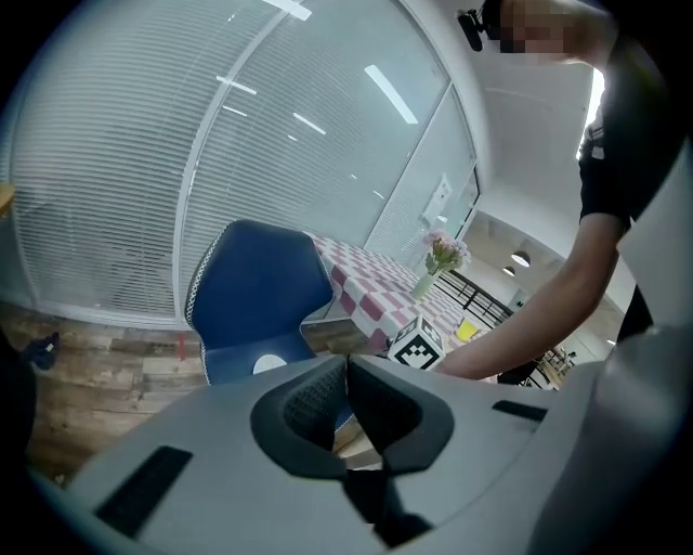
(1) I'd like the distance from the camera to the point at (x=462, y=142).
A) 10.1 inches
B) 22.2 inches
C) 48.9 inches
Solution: C
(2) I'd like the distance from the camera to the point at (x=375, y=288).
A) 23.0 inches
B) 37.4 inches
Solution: A
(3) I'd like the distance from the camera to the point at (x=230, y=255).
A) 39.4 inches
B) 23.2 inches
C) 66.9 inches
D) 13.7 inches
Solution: D
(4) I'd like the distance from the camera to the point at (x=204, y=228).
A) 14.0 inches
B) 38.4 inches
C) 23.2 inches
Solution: C
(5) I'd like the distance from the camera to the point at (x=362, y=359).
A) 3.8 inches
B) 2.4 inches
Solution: A
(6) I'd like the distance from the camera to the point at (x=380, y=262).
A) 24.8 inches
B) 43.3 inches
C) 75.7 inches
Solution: B
